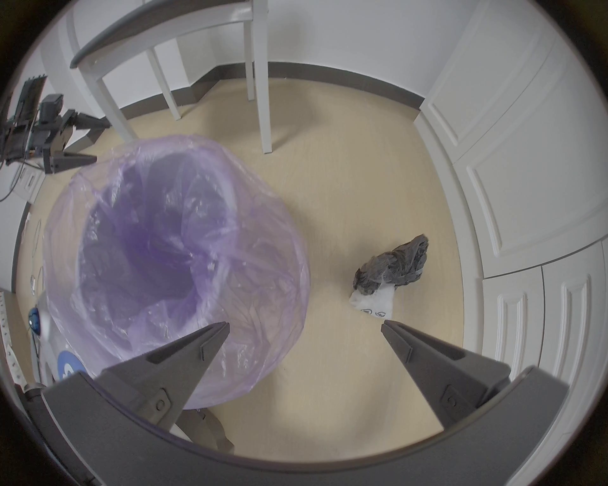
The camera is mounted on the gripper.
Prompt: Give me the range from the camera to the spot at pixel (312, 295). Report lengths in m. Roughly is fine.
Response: 0.34

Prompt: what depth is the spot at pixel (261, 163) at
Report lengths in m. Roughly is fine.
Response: 0.44

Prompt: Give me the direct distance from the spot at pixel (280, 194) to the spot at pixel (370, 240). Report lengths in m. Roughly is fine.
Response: 0.26

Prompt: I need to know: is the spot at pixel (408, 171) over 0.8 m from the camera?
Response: no

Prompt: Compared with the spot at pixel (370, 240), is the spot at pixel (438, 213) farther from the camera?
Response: yes

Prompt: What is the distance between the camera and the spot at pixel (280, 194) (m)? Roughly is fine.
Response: 0.41

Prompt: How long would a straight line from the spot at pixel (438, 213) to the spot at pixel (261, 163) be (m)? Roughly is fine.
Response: 0.59

